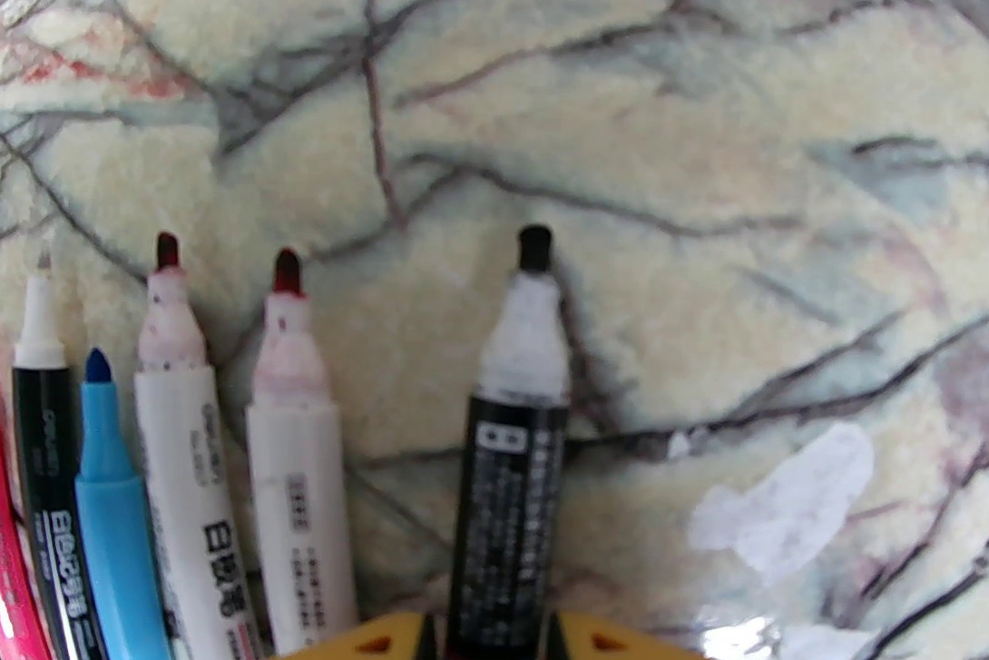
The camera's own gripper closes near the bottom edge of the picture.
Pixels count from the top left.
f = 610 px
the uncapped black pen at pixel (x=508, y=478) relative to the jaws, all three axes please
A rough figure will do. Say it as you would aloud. right: seven millimetres / up: twenty-seven millimetres / forward: three millimetres
